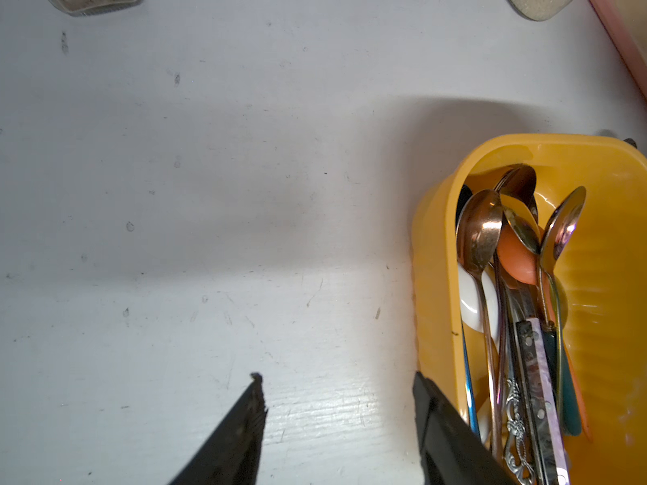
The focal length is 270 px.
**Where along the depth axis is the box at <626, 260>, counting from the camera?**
Around 18.0 cm.

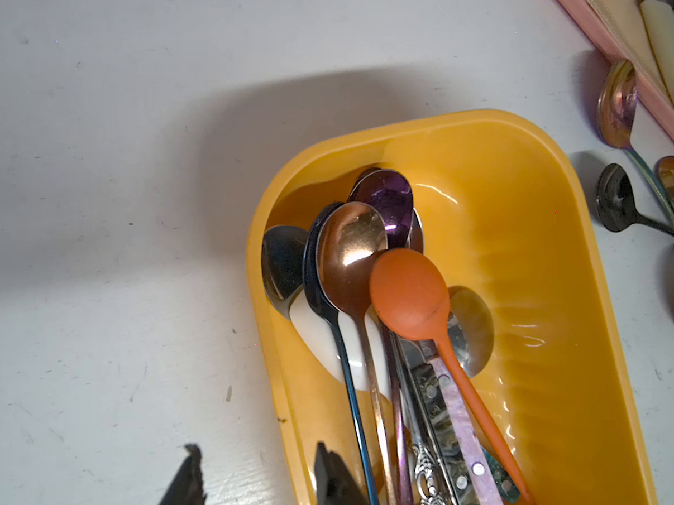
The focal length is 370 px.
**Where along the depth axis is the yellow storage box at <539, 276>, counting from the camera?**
Around 22.8 cm.

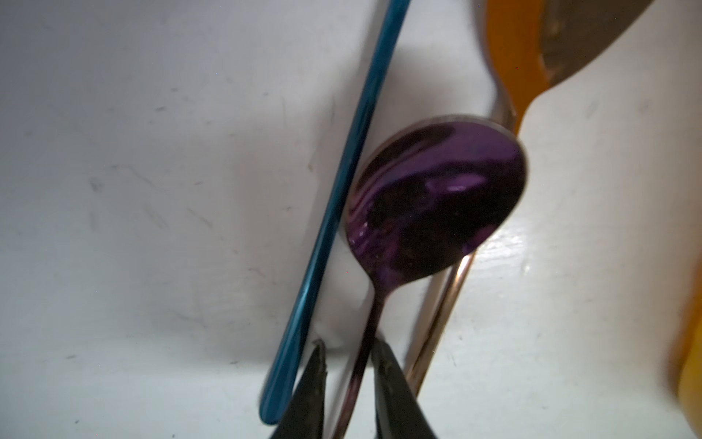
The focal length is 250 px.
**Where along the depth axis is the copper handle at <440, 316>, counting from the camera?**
Around 8.7 cm.

